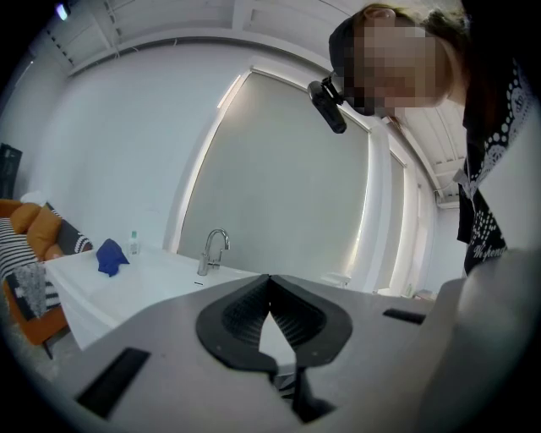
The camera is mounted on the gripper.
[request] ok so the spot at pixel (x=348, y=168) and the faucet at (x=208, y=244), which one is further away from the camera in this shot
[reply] It's the spot at pixel (x=348, y=168).
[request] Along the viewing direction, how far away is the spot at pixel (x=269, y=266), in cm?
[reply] About 89.7 cm.
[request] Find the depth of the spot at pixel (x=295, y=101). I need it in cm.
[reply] That's 98.2 cm.
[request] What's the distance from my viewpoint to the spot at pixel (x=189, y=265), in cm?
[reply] The depth is 57.2 cm.
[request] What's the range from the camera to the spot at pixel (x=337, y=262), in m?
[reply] The camera is 1.078 m from the spot at pixel (x=337, y=262).
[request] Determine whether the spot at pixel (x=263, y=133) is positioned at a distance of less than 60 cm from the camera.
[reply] no
